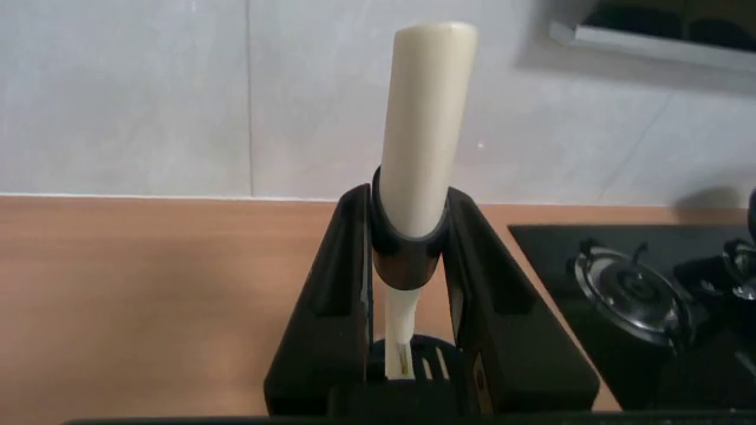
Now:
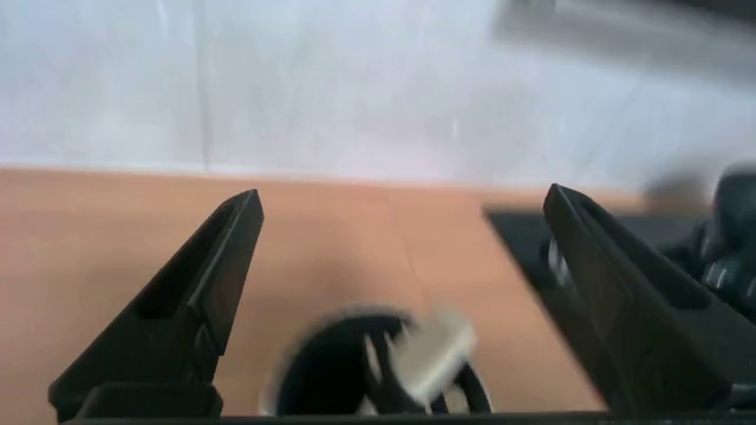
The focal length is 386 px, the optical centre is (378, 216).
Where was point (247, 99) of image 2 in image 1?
[288, 132]
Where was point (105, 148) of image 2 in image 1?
[164, 180]
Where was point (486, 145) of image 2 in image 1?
[511, 164]
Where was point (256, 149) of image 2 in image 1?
[296, 175]
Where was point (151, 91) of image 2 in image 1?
[204, 130]
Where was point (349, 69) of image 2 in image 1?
[379, 101]
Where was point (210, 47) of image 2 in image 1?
[256, 90]
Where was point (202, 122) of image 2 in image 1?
[248, 154]
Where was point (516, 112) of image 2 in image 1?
[540, 133]
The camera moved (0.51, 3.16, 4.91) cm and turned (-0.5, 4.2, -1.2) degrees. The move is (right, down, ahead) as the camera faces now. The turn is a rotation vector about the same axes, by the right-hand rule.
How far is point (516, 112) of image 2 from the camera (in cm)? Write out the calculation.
In image 1: (540, 133)
Lens distortion: small
With the camera's turn undone = (540, 133) rotated by (0.5, -4.2, 1.2) degrees = (510, 135)
Parallax in y = 135 - 112 = 23 px
Pixels from centre = 135 - 216 = -81 px
Depth = (focal length * move down - pixels from centre * move ahead) / parallax = (386 * 3.16 - (-81) * 4.91) / 23 = (1219.76 - (-397.71)) / 23 = 1617.47 / 23 = 70.3 cm
